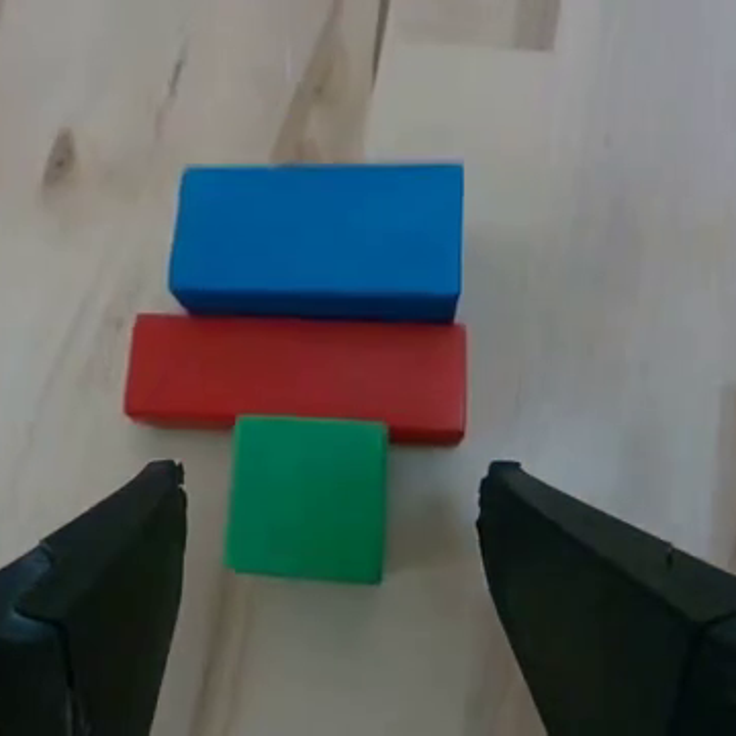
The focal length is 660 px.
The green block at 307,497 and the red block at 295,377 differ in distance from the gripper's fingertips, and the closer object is the green block.
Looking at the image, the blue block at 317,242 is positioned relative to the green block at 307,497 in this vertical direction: up.
